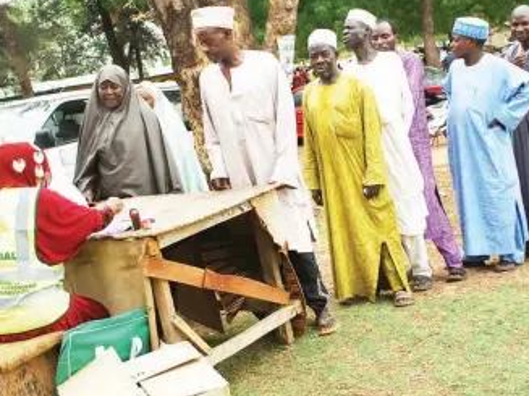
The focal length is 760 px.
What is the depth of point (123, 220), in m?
3.641
